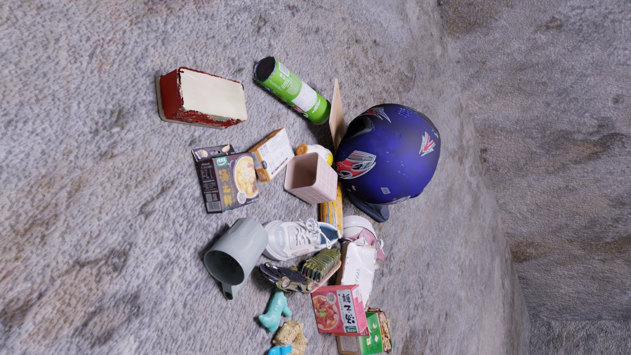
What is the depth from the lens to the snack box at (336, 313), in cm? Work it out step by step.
Edges: (313, 310), (365, 310)
Real span parallel to the image plane ≈ 12.1 cm
Span in pixels = 365 - 313 = 52 px
Focal length ≈ 450 px
Depth = focal length × real span / span in pixels = 450 × 12.1 / 52 = 104.7 cm
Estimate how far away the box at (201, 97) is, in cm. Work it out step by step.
Edges: (156, 92), (246, 105)
Real span parallel to the image plane ≈ 17.0 cm
Span in pixels = √((246 - 156)² + (105 - 92)²) = 91 px
Depth = focal length × real span / span in pixels = 450 × 17.0 / 91 = 84.1 cm
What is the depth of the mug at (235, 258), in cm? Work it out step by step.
Edges: (257, 222), (216, 280)
Real span parallel to the image plane ≈ 13.4 cm
Span in pixels = √((257 - 216)² + (280 - 222)²) = 71 px
Depth = focal length × real span / span in pixels = 450 × 13.4 / 71 = 84.9 cm
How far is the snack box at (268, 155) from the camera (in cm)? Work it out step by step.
Edges: (283, 127), (261, 181)
Real span parallel to the image plane ≈ 13.0 cm
Span in pixels = √((283 - 261)² + (181 - 127)²) = 58 px
Depth = focal length × real span / span in pixels = 450 × 13.0 / 58 = 100.9 cm
